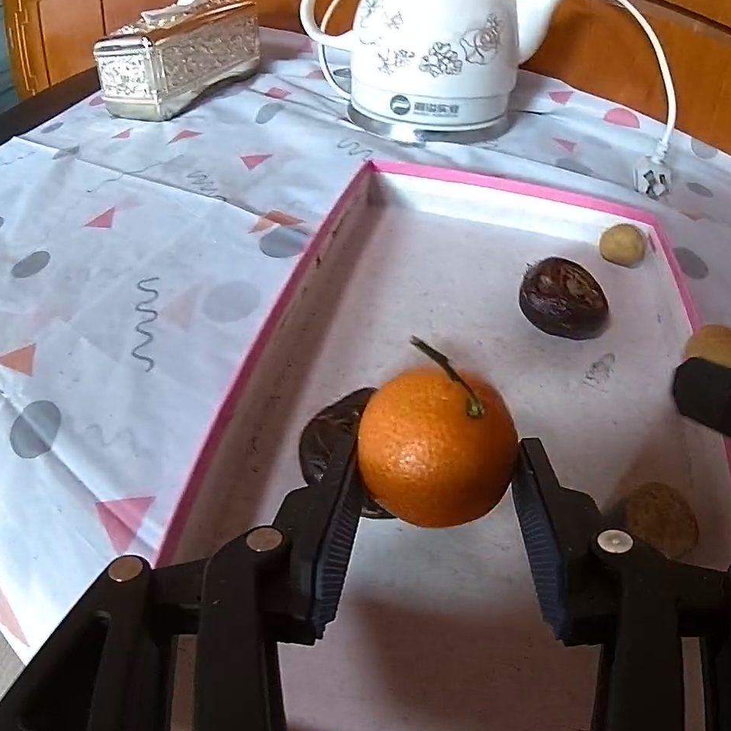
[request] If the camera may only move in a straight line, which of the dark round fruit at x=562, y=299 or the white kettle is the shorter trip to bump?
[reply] the dark round fruit
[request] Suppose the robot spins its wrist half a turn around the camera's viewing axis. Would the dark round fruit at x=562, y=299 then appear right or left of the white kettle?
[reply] left
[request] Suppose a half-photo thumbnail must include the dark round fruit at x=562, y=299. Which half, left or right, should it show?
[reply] right
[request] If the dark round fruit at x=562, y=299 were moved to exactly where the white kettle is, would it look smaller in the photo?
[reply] yes
